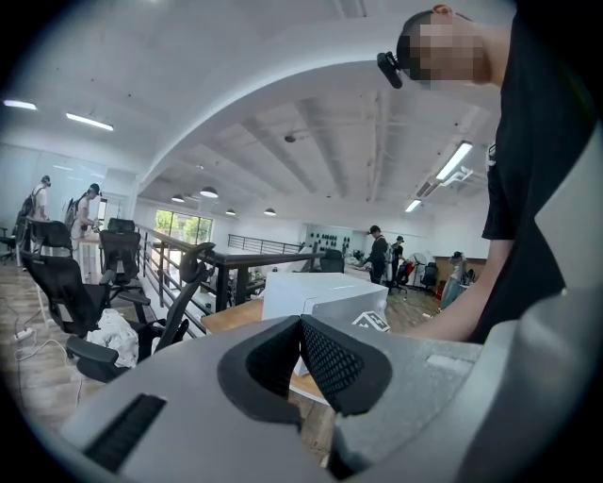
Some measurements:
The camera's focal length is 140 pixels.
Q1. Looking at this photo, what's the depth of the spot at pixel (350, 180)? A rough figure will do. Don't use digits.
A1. four hundred fifty-six centimetres

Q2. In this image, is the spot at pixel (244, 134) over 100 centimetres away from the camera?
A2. yes

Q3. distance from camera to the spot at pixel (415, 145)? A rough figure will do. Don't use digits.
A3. two hundred twenty-three centimetres

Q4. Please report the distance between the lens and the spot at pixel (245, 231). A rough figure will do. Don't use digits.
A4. six hundred thirty-nine centimetres

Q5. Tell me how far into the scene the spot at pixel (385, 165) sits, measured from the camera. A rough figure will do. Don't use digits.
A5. three hundred twenty-four centimetres

